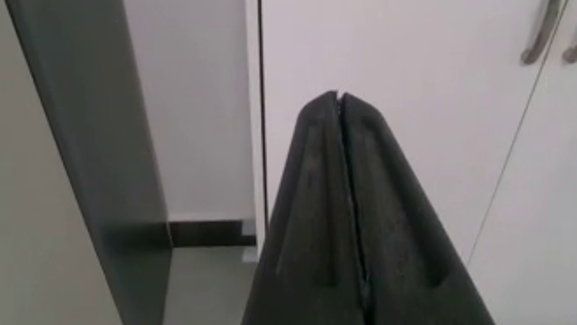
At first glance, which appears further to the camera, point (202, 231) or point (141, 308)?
point (202, 231)

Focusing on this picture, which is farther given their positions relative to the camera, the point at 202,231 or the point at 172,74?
the point at 202,231

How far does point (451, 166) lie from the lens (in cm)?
55.1

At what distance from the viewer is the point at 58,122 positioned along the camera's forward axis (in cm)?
49.9

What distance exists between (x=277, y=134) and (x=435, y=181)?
0.170 meters

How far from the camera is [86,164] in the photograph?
57.3 centimetres

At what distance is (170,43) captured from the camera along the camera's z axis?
2.432 feet

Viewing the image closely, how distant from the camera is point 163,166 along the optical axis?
901 millimetres

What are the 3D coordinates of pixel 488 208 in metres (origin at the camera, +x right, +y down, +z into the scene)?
(0.211, 0.048, 0.603)

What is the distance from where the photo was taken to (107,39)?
639 millimetres

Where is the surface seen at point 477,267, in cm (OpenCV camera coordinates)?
(22.5, 12.5, 68.1)

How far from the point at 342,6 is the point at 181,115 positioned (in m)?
0.451

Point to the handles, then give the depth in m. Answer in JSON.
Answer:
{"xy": [549, 14], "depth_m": 0.434}

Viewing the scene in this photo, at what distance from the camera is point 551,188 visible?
586mm

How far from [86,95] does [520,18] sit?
408 mm

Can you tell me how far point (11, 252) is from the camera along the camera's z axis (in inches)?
24.36

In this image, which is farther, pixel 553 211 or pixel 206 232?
pixel 206 232

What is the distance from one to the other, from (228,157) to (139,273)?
0.219 metres
